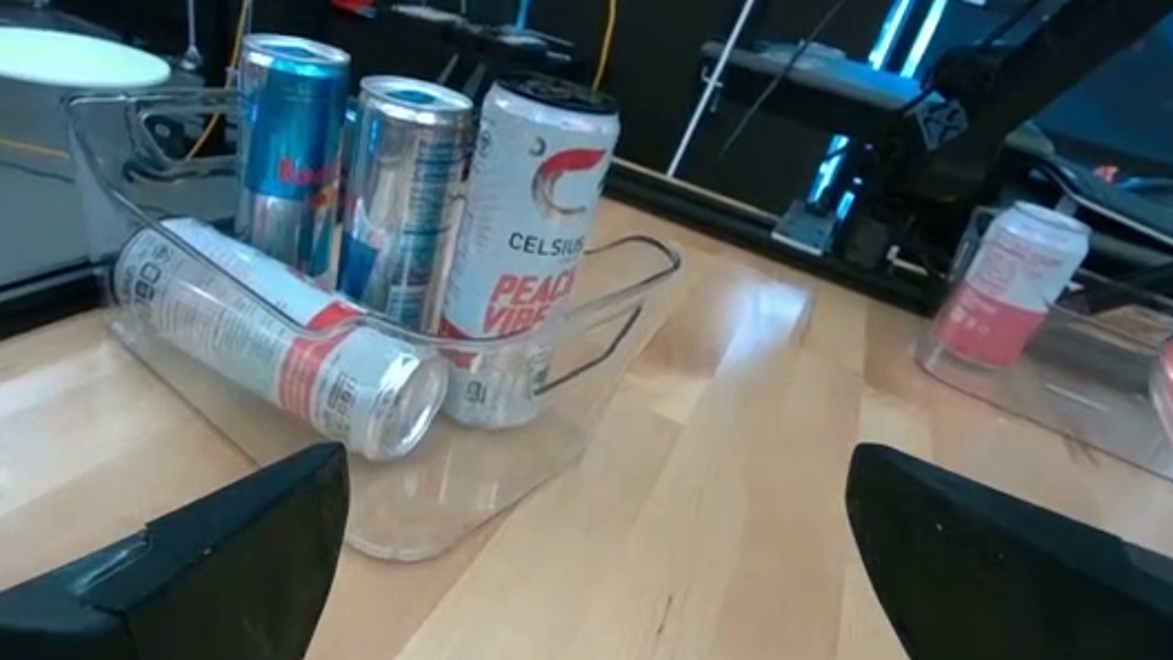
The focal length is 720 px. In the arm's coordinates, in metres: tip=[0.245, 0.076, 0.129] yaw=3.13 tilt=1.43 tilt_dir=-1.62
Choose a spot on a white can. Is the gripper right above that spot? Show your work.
White can: pixel (354, 381)
Spot straight below the gripper: below the picture
Error right in the picture: about -0.056 m
Error up in the picture: about 0.160 m
Picture right, in the arm's axes = (cos(yaw), sin(yaw)) = (cos(3.13), sin(3.13)) = (-1.000, 0.012)
Picture up, in the arm's axes = (-sin(yaw), cos(yaw)) = (-0.012, -1.000)
Move = error right * picture right + error up * picture up = -0.056 * (-1.000, 0.012) + 0.160 * (-0.012, -1.000) = (0.054, -0.161) m
Goal = tip + move = (0.245, 0.076) + (0.054, -0.161) = (0.299, -0.085) m
Distance to move = sqrt(0.054^2 + (-0.161)^2) = 0.170 m
Lined up (within 0.02 m)? 0.170 >= 0.02, so no
